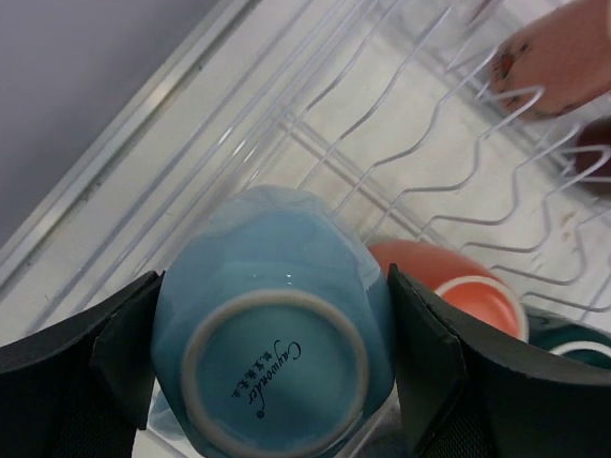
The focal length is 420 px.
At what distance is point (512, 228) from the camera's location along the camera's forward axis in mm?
333

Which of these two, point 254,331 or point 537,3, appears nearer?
point 254,331

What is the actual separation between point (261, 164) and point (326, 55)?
98mm

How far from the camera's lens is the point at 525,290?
13.11 inches

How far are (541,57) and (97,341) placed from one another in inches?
11.34

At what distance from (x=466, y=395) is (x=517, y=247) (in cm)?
30.7

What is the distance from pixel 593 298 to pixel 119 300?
366 millimetres

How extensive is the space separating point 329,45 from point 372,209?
130 millimetres

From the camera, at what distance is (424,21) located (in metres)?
0.326

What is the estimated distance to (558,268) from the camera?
336mm

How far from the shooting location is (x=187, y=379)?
0.318 feet

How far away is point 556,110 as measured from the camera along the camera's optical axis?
28.2cm

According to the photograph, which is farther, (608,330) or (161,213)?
(608,330)

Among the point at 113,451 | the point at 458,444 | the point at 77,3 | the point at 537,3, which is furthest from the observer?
the point at 537,3

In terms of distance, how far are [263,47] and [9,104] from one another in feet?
0.594

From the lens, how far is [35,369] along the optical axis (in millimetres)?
68

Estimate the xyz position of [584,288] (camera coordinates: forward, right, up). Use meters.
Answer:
(0.339, 0.227, -0.048)

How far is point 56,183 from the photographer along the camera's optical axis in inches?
11.59

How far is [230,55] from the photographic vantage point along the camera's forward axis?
311 millimetres

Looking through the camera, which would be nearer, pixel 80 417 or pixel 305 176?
pixel 80 417

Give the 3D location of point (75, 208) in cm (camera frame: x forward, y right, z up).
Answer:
(29.6, -16.6, 1.5)

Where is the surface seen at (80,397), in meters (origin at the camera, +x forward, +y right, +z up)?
(0.077, -0.042, -0.032)

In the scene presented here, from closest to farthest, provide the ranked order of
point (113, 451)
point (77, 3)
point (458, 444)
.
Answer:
point (458, 444), point (113, 451), point (77, 3)
